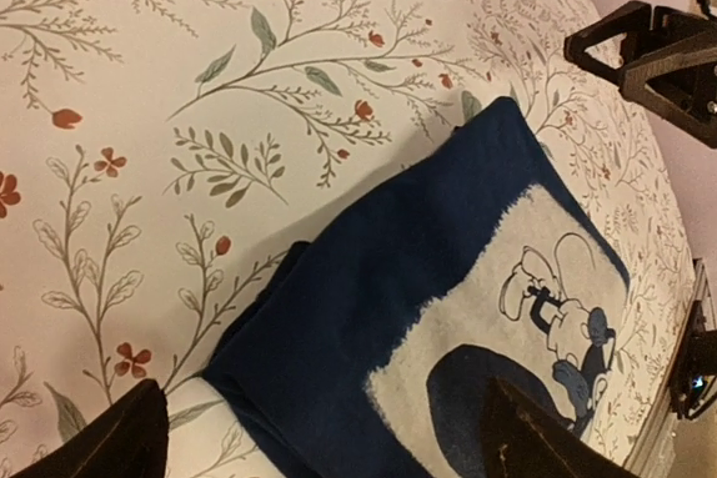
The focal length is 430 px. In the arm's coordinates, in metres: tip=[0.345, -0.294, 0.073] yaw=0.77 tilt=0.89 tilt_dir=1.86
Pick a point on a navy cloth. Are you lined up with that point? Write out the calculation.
Navy cloth: at (317, 363)
Spot straight below the gripper: (251, 380)
Error right in the picture: about 0.025 m
Error up in the picture: about 0.005 m
Picture right, in the arm's axes = (cos(yaw), sin(yaw)) = (cos(0.77), sin(0.77)) = (0.718, 0.696)
Picture up, in the arm's axes = (-sin(yaw), cos(yaw)) = (-0.696, 0.718)
Move = error right * picture right + error up * picture up = 0.025 * (0.718, 0.696) + 0.005 * (-0.696, 0.718) = (0.014, 0.021) m
New position = tip + move = (0.345, -0.294) + (0.014, 0.021) = (0.359, -0.273) m
Length of the move = sqrt(0.014^2 + 0.021^2) = 0.025 m
Lined up (within 0.02 m)? 0.025 >= 0.02, so no
